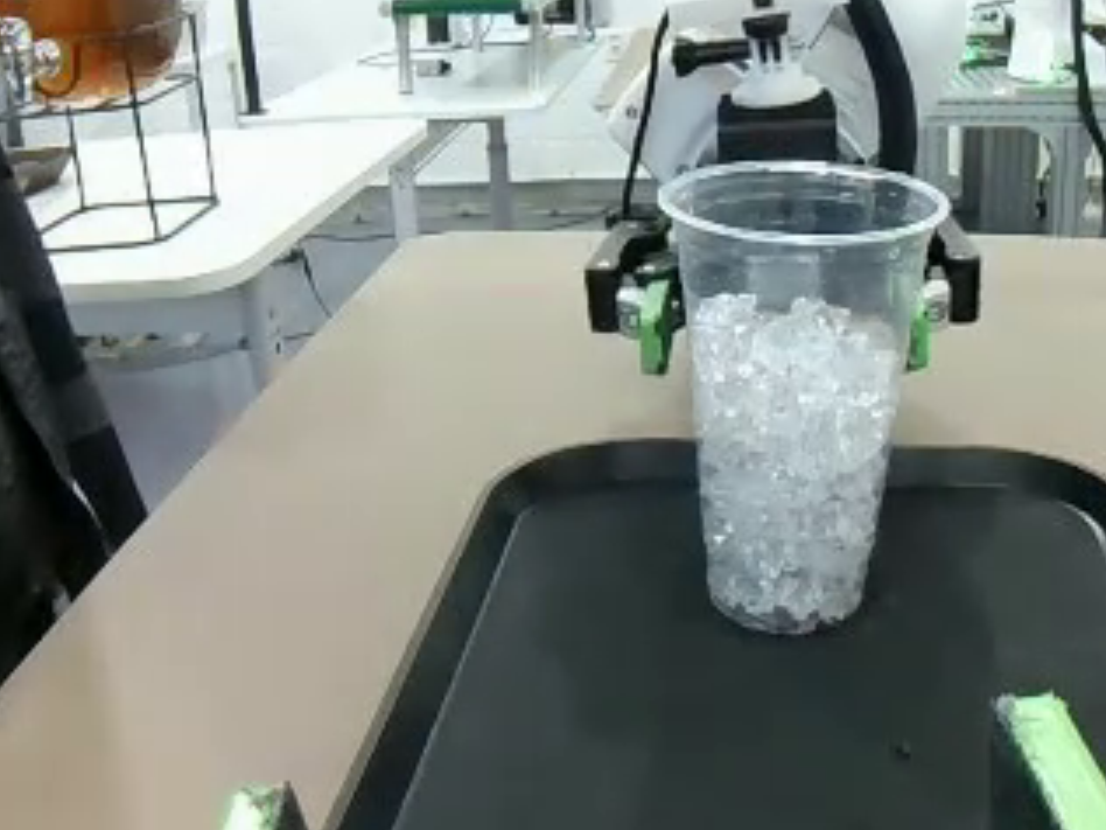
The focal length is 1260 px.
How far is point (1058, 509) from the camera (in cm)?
50.4
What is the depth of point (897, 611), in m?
0.441
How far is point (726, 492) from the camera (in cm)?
41.6
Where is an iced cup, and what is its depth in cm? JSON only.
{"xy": [799, 253], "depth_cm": 36.5}
